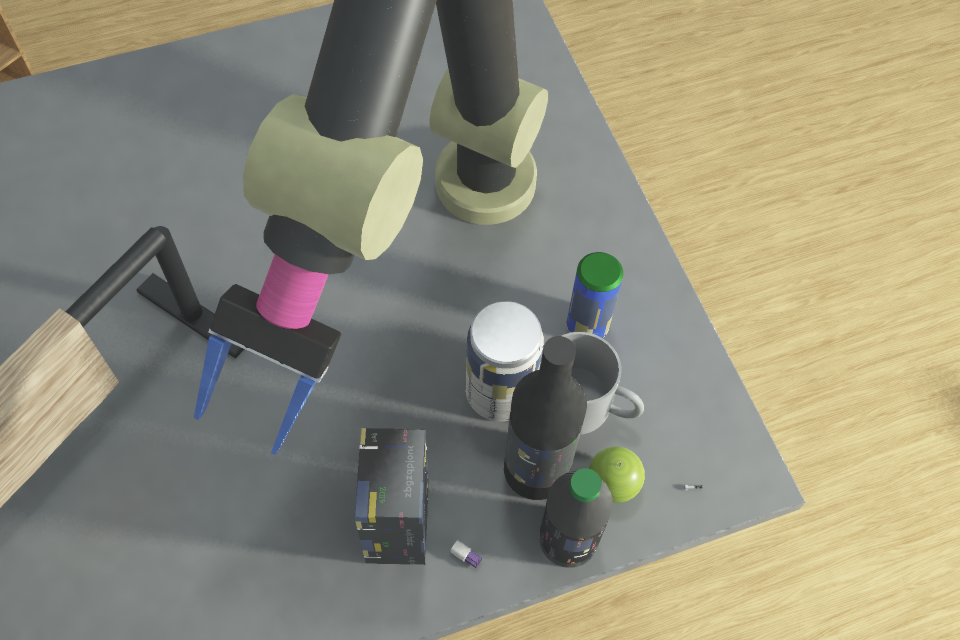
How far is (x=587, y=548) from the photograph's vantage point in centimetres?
113.2

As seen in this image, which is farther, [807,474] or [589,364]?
[807,474]

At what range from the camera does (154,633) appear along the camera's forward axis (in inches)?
44.96

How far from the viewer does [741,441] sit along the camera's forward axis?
1.265 metres

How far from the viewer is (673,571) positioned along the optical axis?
2.136 metres

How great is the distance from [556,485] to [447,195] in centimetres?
45.7

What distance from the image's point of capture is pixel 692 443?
4.140 ft

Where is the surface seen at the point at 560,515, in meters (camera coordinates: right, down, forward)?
(0.081, 0.196, 1.076)

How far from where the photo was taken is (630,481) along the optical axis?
1.181 metres

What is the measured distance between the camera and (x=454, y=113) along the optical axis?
126.5 centimetres

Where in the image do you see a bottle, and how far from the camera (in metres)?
[575, 518], 1.068 metres

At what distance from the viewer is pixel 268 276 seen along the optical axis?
915 mm

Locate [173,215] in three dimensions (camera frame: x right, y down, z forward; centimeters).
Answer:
(-40.0, -13.6, 139.9)

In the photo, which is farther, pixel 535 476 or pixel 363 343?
pixel 363 343

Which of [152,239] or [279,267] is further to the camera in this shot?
[152,239]

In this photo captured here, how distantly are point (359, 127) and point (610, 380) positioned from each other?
537 millimetres

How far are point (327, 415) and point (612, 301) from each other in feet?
1.184

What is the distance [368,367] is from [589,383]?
0.880 ft
